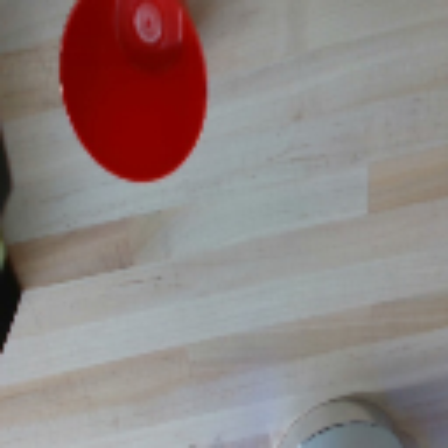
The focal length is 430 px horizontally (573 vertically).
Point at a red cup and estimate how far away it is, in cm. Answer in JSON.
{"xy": [134, 89], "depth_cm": 27.1}
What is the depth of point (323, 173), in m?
0.331
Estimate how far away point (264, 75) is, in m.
0.300
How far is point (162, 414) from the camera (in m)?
0.415
